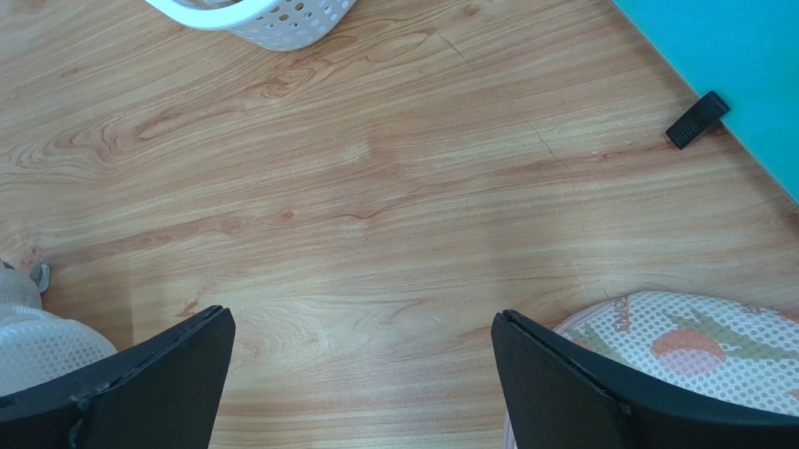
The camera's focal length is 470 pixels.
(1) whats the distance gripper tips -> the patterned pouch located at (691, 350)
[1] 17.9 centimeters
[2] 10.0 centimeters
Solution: [1] 17.9 centimeters
